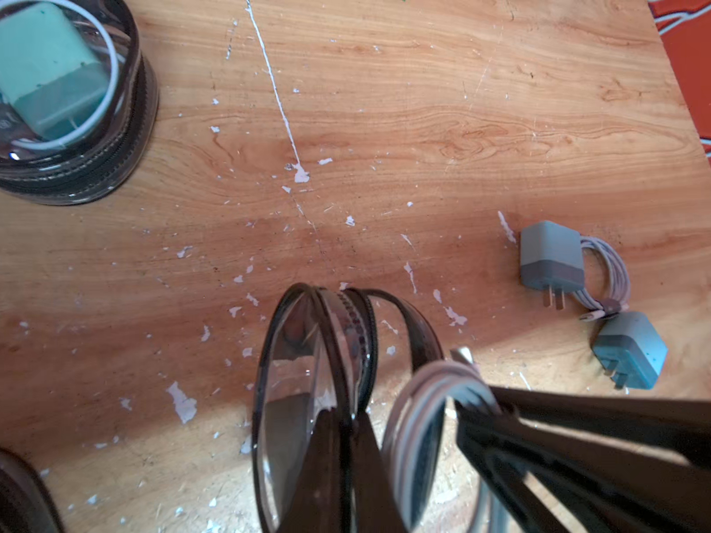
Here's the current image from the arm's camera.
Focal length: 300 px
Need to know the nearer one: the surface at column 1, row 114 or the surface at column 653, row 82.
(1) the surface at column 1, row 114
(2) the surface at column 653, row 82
(1)
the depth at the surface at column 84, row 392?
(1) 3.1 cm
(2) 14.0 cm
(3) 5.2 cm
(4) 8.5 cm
(2)
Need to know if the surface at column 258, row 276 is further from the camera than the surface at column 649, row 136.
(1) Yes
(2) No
(2)
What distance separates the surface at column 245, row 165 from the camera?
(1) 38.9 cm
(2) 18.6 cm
(2)
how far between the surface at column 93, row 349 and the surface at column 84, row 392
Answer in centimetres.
1.8 cm
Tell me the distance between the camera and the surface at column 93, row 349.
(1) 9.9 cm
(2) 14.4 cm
(2)
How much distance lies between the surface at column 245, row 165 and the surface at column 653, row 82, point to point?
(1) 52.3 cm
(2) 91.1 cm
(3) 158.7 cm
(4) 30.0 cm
(1)
